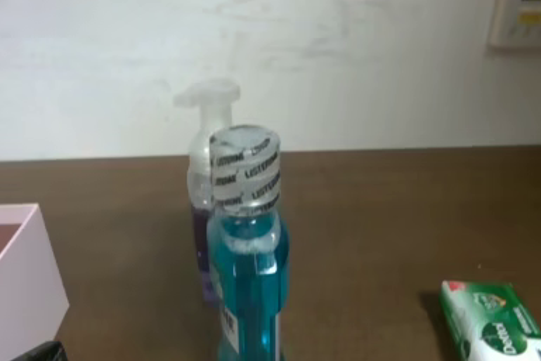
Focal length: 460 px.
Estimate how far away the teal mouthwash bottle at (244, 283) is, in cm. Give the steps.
Real span ≈ 3.5 cm
Edge pixels: (214, 286), (287, 280)
Apparent span = √((287 − 214)² + (286 − 280)²) = 73 px
Depth = focal length × real span ÷ apparent span = 460 × 3.5 ÷ 73 = 22.1 cm
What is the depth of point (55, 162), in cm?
60.3
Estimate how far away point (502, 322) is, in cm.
30.3
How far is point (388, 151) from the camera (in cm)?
64.9
